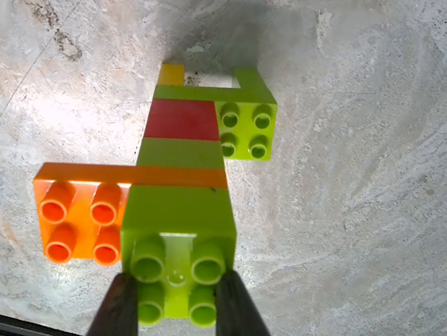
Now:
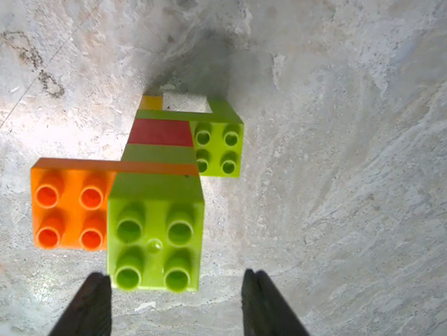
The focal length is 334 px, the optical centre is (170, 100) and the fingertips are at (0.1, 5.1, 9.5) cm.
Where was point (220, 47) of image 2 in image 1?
[256, 3]
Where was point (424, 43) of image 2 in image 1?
out of view
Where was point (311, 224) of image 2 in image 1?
[352, 207]
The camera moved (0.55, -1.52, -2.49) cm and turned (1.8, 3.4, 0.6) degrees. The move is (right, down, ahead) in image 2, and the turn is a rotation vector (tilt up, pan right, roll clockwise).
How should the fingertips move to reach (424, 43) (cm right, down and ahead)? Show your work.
In image 1: out of view, so can't triangulate
Depth ≈ 24.2 cm
Right of the camera ≈ 18.4 cm
Down from the camera ≈ -3.8 cm
From the fingertips = (right, down, depth) − fingertips = (18.4, -3.8, 24.2) − (0.1, 5.1, 9.5) = (18.3, -8.9, 14.7) cm
Between the fingers? no
